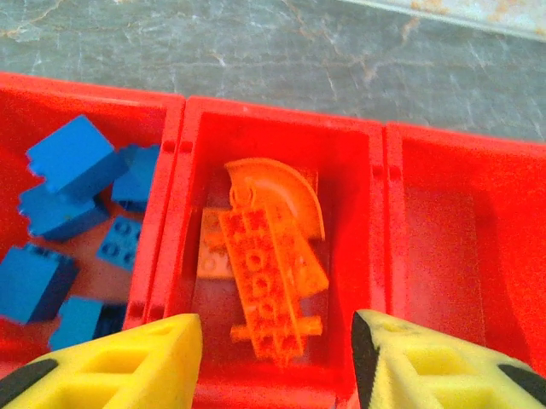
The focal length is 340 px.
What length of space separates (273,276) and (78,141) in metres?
0.142

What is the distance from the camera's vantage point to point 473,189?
26.5 cm

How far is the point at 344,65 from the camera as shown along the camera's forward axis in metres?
0.313

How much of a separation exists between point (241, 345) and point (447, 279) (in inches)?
6.51

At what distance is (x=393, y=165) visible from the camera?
0.642 feet

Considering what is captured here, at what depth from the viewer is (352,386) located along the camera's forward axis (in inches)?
7.16

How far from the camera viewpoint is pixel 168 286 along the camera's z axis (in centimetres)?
16.5

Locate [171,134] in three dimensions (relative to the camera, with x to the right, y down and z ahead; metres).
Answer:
(-0.055, -0.040, 0.190)

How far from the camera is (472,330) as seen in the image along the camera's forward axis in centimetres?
25.0

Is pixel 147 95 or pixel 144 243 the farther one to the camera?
pixel 147 95

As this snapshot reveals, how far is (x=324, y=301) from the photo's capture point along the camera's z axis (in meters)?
0.244

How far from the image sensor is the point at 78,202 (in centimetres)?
21.3

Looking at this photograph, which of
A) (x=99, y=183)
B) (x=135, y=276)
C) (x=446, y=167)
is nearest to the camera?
(x=135, y=276)

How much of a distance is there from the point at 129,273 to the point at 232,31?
0.234m

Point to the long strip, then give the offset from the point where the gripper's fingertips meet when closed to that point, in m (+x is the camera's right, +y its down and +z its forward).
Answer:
[266, 285], offset (-0.003, 0.015, 0.115)

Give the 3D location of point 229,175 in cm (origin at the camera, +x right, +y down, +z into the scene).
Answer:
(-3.1, -2.3, 26.5)

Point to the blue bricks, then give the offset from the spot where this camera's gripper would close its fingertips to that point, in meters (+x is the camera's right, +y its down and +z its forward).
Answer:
(68,166), offset (-0.116, -0.057, 0.098)

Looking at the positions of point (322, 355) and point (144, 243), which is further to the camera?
point (322, 355)

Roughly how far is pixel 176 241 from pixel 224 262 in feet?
0.204
